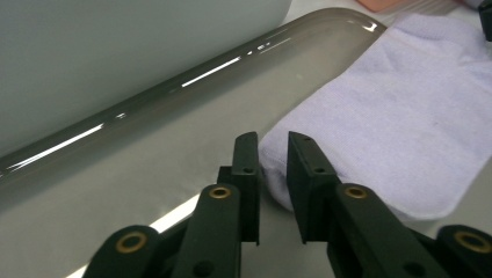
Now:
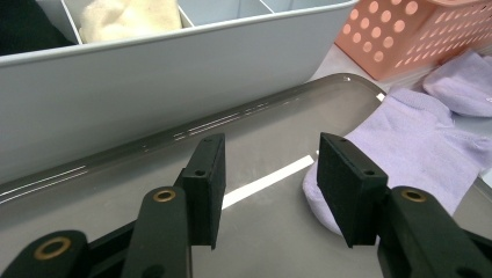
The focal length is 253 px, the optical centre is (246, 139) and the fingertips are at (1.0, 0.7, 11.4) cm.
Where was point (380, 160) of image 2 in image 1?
[374, 113]
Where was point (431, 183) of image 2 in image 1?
[444, 140]
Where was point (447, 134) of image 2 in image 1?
[476, 71]
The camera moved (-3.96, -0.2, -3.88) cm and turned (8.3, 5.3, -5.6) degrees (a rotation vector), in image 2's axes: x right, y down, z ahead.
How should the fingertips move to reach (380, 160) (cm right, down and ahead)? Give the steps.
Same point in image 1: (374, 113)
Lens distortion: small
With the camera's turn undone = (374, 113) rotated by (-8.3, -5.3, 5.6) degrees = (346, 161)
Disparity in x = 346 - 380 = -34 px
Pixels from centre = 346 - 246 = 100 px
Depth = (focal length * move right - pixels from centre * move ahead) / disparity = (253 * (-3.96) - 100 * (-3.88)) / (-34) = (-1001.88 - (-388)) / (-34) = -613.88 / (-34) = 18.1 cm
Right of the camera = (x - centre x) * depth / focal length = (380 - 246) * 18.1 / 253 = 9.6 cm
Down from the camera = (y - centre y) * depth / focal length = (160 - 139) * 18.1 / 253 = 1.5 cm
Offset = (right, down, depth) - fingertips = (9.6, 1.5, 18.1) - (1.0, 0.7, 11.4) = (8.6, 0.8, 6.7) cm
Between the fingers? no
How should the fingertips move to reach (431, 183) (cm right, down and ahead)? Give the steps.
Same point in image 1: (444, 140)
Lens distortion: small
With the camera's turn undone = (444, 140) rotated by (-8.3, -5.3, 5.6) degrees = (409, 193)
Disparity in x = 409 - 431 = -22 px
Pixels from centre = 409 - 246 = 163 px
Depth = (focal length * move right - pixels from centre * move ahead) / disparity = (253 * (-3.96) - 163 * (-3.88)) / (-22) = (-1001.88 - (-632.44)) / (-22) = -369.44 / (-22) = 16.8 cm
Right of the camera = (x - centre x) * depth / focal length = (431 - 246) * 16.8 / 253 = 12.3 cm
Down from the camera = (y - centre y) * depth / focal length = (183 - 139) * 16.8 / 253 = 2.9 cm
Offset = (right, down, depth) - fingertips = (12.3, 2.9, 16.8) - (1.0, 0.7, 11.4) = (11.3, 2.2, 5.4) cm
Between the fingers? no
